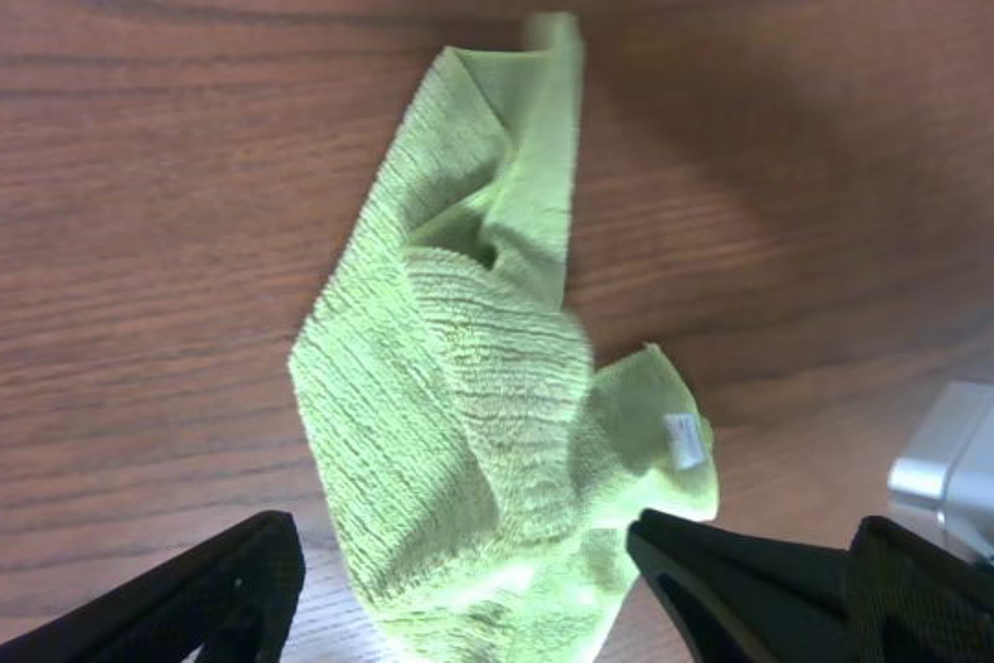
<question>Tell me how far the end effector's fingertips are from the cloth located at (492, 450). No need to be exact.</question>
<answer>That's about 116 mm.</answer>
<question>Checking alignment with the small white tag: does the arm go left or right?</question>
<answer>Pretty sure it's right.</answer>
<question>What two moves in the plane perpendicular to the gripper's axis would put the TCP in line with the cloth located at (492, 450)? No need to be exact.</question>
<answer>It's 26 mm to the left and 56 mm down in the gripper's frame.</answer>
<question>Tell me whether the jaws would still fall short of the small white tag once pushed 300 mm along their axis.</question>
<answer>no</answer>
